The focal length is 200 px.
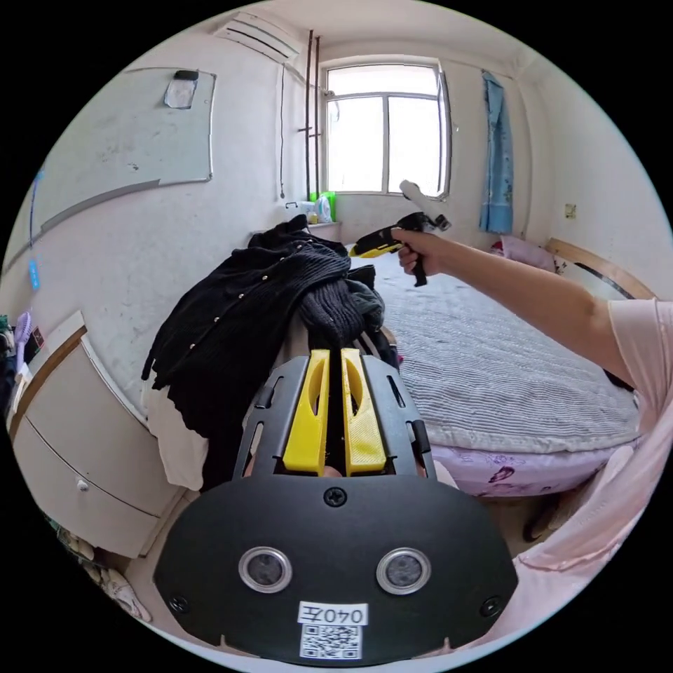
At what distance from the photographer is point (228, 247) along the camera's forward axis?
111.2 centimetres

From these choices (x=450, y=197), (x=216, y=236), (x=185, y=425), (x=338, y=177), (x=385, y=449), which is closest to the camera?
(x=385, y=449)

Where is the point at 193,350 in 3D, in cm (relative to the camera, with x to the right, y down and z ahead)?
(-24.0, 1.3, 27.1)

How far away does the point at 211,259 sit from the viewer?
1011mm

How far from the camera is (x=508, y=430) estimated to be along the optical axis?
0.311 m

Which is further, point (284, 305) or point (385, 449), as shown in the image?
point (284, 305)

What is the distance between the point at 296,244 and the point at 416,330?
0.455 m

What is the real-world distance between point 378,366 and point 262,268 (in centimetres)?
41.8

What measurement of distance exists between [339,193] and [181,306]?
2.292m

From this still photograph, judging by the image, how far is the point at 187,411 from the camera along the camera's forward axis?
0.245 meters

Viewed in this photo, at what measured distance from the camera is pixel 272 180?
1.258 m

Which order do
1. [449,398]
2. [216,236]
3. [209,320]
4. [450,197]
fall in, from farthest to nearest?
[450,197], [216,236], [449,398], [209,320]

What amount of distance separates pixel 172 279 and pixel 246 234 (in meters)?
0.652

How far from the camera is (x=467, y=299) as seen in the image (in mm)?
878

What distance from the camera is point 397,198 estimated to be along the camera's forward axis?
1766 millimetres

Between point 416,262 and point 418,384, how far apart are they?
0.882 feet

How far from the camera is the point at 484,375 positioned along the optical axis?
0.447m

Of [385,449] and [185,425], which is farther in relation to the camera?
[185,425]

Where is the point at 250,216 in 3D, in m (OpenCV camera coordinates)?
(-0.662, -0.927, 1.201)

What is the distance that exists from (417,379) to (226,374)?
40.0cm

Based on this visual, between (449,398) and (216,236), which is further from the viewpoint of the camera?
(216,236)

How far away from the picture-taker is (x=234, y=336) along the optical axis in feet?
0.945

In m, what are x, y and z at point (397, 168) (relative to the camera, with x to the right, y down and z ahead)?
(0.650, -1.985, 1.683)
